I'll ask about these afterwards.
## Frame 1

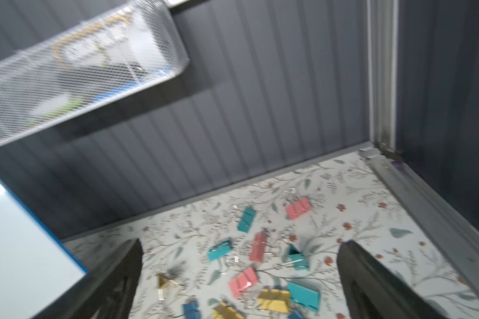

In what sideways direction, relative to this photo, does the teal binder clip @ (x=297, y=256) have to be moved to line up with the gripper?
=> left
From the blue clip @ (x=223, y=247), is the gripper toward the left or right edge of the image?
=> right
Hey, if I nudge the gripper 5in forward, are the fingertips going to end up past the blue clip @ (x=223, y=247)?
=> no
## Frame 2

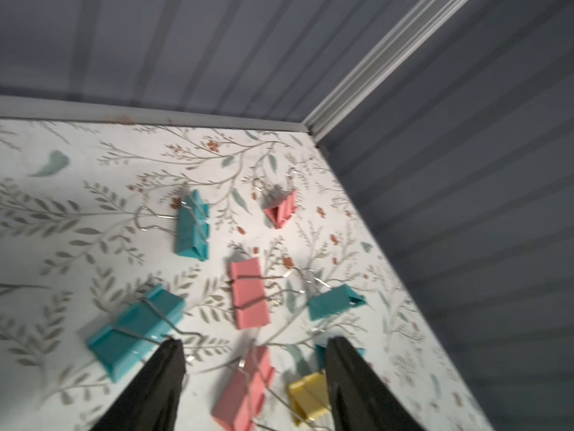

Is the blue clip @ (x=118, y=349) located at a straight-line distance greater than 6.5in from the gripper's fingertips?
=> no
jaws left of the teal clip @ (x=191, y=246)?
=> no
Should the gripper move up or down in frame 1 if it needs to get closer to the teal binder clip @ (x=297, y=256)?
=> down
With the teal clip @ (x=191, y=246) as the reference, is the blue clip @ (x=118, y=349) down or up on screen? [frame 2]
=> down
